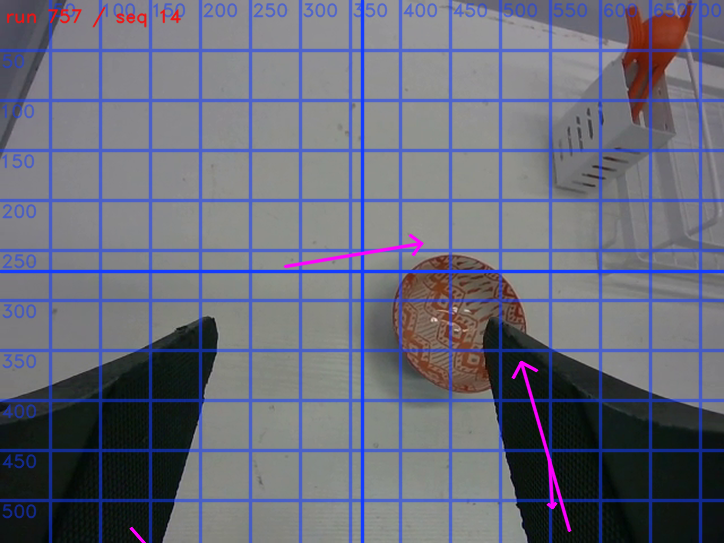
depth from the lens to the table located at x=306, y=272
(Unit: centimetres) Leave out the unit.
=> 40.7
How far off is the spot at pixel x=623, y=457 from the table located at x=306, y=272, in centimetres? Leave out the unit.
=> 35.8
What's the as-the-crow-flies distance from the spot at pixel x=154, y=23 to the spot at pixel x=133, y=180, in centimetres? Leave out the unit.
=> 19.1
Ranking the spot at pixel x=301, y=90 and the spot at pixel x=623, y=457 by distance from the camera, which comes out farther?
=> spot at pixel x=301, y=90
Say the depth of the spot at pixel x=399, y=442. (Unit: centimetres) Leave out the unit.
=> 37.4
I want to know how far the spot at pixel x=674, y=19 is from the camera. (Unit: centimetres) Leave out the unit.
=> 39.9
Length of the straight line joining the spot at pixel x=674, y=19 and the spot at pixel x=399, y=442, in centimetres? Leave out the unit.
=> 45.4
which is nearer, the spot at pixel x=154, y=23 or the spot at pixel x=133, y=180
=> spot at pixel x=133, y=180
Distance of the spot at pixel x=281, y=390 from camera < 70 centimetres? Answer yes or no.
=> yes
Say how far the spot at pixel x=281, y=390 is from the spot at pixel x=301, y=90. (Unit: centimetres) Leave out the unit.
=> 31.3
